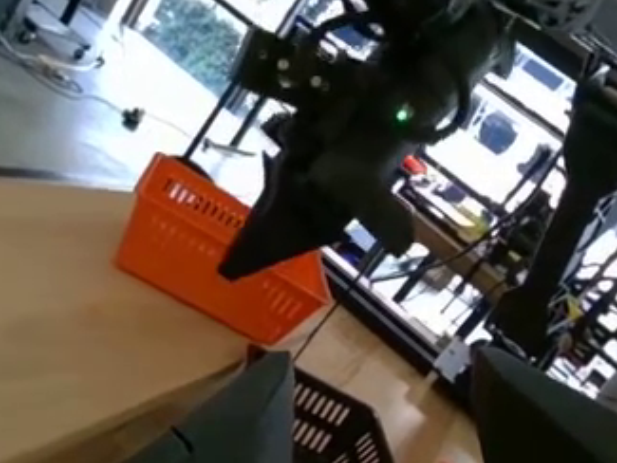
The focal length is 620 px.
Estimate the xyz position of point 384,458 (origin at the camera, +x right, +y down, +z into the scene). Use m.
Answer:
(0.051, 0.153, 0.403)

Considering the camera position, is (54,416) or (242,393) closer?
(242,393)

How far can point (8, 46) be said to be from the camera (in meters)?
3.566

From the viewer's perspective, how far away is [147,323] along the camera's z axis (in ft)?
1.257

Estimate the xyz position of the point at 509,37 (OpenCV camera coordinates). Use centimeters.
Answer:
(12.2, -11.7, 37.4)

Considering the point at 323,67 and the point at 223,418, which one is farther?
the point at 323,67

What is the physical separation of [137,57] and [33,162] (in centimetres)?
171.9

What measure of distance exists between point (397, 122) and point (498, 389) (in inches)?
10.59

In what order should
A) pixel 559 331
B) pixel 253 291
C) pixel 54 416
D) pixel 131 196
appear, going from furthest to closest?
1. pixel 559 331
2. pixel 131 196
3. pixel 253 291
4. pixel 54 416

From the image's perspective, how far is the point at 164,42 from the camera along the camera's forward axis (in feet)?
13.883

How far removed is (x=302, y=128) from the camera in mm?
341

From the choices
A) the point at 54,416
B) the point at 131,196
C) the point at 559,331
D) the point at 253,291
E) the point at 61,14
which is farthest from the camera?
the point at 61,14

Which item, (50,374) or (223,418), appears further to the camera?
(50,374)

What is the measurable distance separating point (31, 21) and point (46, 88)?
0.416m

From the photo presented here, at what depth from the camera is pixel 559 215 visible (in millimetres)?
620

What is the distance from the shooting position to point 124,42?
164.43 inches

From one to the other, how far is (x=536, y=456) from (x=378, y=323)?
2.307 ft

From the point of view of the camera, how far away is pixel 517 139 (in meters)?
3.594

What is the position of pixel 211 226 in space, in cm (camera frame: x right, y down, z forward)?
(-8.3, -0.3, 53.3)

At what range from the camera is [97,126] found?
364.4 cm

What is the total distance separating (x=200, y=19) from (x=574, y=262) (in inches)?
155.49

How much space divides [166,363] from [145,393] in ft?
0.121

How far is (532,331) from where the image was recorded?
2.259ft
